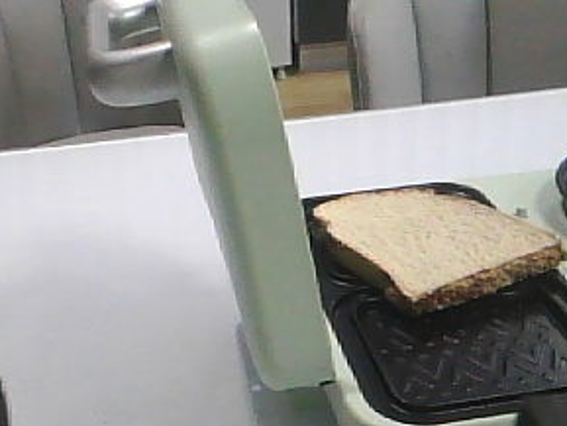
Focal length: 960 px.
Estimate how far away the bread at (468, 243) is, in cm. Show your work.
True size ≈ 12.1 cm
Edges: (337, 258), (550, 235)
Size in pixels = √((550 − 337)² + (258 − 235)²) = 214 px
Distance from the camera = focal length × true size ÷ size in pixels = 960 × 12.1 ÷ 214 = 54.3 cm
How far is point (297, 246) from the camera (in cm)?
37.2
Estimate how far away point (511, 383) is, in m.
0.46
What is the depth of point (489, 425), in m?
0.43
